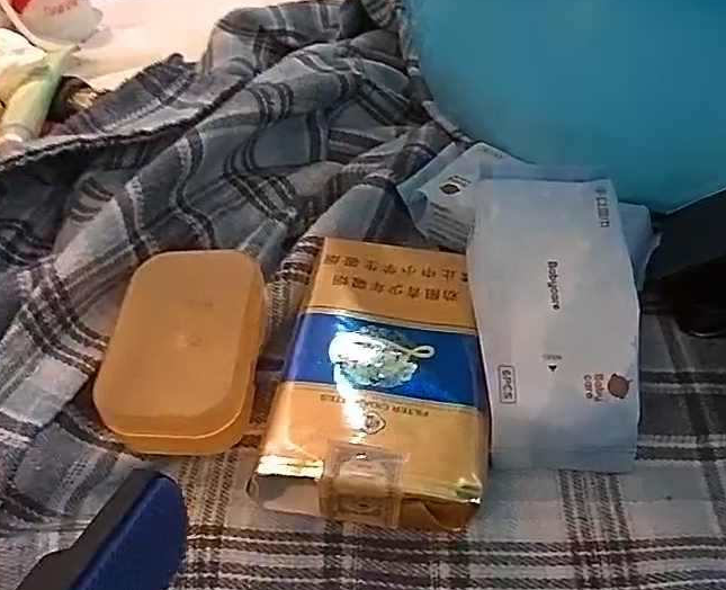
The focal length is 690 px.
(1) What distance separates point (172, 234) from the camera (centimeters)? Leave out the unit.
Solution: 21.9
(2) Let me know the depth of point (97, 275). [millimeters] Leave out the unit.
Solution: 198
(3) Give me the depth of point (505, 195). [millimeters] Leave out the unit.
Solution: 200
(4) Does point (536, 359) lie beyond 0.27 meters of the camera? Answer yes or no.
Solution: No.
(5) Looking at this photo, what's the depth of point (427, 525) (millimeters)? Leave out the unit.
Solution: 166
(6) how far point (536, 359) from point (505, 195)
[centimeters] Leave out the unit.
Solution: 5.2
